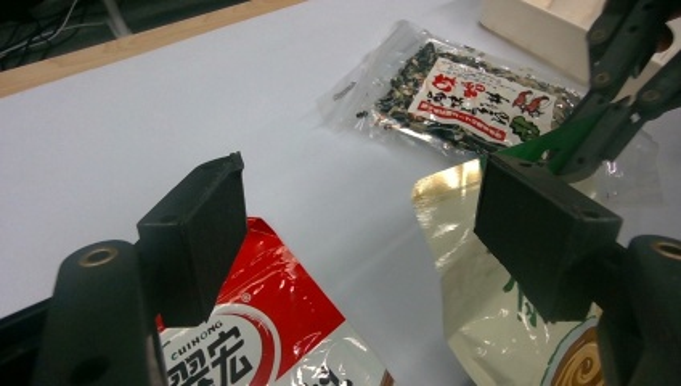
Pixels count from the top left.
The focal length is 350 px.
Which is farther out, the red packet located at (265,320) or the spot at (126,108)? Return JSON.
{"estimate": "spot at (126,108)"}
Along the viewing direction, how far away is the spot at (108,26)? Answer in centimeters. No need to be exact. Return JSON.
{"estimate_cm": 156}
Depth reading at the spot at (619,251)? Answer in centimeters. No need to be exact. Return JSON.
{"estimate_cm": 7}
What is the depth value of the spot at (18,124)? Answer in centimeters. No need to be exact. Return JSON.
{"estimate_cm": 29}
